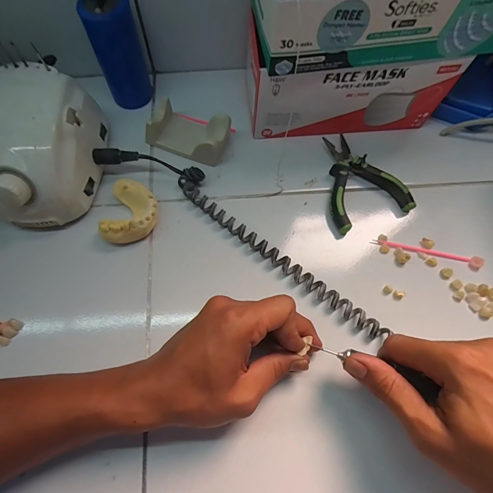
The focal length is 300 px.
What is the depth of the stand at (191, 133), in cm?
34.1
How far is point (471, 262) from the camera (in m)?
0.304
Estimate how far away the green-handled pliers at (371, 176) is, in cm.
32.9
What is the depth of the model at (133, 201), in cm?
31.2
